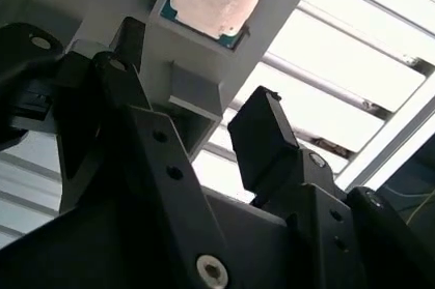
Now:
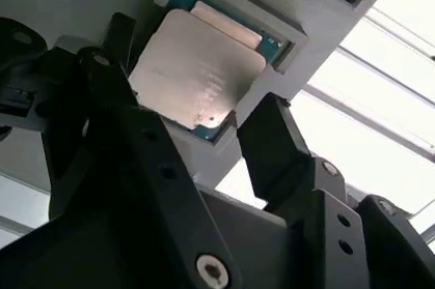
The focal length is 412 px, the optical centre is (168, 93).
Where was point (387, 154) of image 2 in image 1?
[368, 61]
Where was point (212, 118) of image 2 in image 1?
[231, 28]
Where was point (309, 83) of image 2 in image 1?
[301, 2]
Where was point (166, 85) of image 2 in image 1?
[197, 3]
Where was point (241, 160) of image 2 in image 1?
[254, 70]
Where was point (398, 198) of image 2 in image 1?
[380, 99]
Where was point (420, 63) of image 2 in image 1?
out of view
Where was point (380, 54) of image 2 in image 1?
out of view
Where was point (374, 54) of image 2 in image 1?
out of view
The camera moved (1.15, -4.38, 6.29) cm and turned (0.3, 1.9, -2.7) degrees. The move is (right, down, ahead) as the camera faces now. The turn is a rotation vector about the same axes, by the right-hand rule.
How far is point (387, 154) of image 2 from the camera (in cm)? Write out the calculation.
In image 1: (368, 61)
Lens distortion: small
Corrected for the turn = (368, 61) rotated by (-0.3, -1.9, 2.7) degrees = (353, 73)
Disparity in y = 73 - 154 = -81 px
Pixels from centre = 73 - 93 = -20 px
Depth = (focal length * move down - pixels from centre * move ahead) / disparity = (412 * (-4.38) - (-20) * 6.29) / (-81) = (-1804.56 - (-125.8)) / (-81) = -1678.76 / (-81) = 20.7 cm
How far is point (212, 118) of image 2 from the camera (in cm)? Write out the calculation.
In image 1: (231, 28)
Lens distortion: small
Corrected for the turn = (231, 28) rotated by (-0.3, -1.9, 2.7) degrees = (220, 33)
Disparity in y = 33 - 118 = -85 px
Pixels from centre = 33 - 93 = -60 px
Depth = (focal length * move down - pixels from centre * move ahead) / disparity = (412 * (-4.38) - (-60) * 6.29) / (-85) = (-1804.56 - (-377.4)) / (-85) = -1427.16 / (-85) = 16.8 cm
